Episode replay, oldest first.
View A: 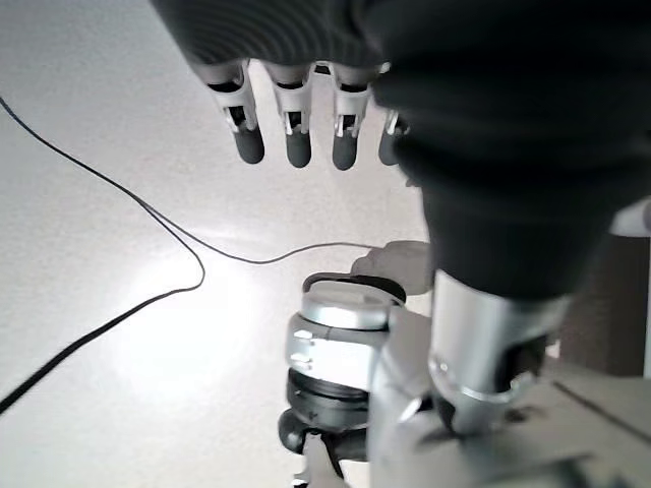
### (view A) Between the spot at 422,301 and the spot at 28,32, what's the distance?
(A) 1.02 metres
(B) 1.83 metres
A

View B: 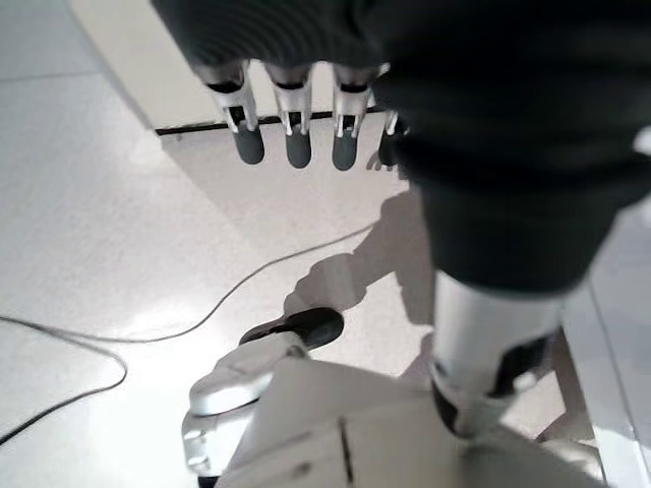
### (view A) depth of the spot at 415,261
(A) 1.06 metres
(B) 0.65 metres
B

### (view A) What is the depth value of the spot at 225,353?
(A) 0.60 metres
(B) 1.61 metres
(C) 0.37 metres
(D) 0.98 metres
A

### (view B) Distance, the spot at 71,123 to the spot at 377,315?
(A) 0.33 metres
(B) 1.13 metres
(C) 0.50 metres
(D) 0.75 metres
D

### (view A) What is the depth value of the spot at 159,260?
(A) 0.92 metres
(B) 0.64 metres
B

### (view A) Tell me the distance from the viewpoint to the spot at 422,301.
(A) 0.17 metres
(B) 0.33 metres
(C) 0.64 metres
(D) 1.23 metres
C

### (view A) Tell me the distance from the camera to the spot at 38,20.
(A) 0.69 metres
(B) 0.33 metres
A

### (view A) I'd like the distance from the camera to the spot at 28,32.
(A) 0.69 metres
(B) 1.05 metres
A

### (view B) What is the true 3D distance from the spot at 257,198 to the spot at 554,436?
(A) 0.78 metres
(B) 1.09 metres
A

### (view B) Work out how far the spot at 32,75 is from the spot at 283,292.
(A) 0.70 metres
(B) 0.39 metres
A

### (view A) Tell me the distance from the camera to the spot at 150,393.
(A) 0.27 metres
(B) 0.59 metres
B

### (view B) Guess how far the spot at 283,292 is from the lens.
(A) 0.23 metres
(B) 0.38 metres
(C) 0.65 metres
C

